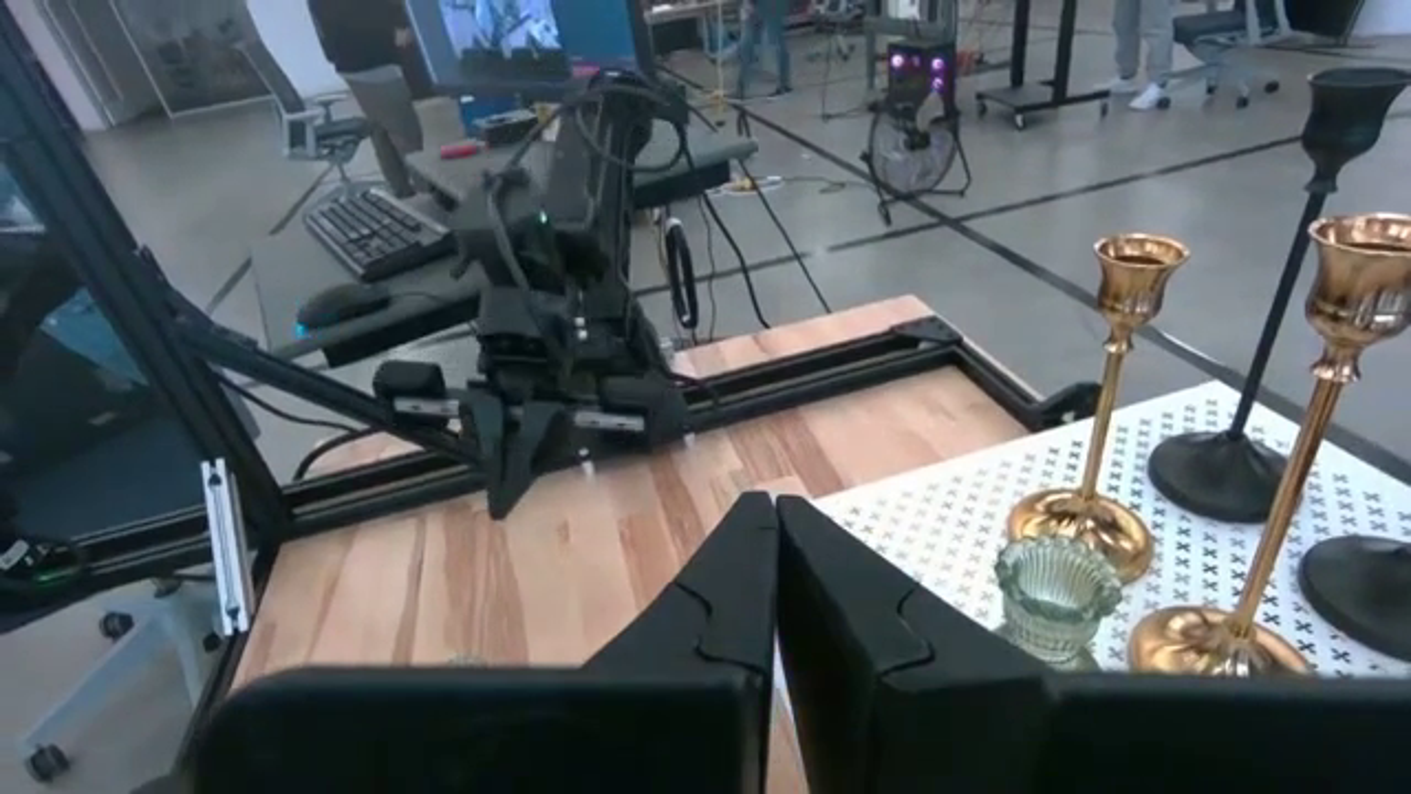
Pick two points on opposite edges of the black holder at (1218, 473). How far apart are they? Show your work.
Actual span ≈ 20.7 cm
Edges: (1199, 514), (1356, 69)
Span in pixels = sqrt((1356 - 1199)^2 + (514 - 69)^2) = 472 px
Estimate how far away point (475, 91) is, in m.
1.285
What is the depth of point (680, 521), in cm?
65.2
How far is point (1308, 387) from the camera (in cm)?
201.6
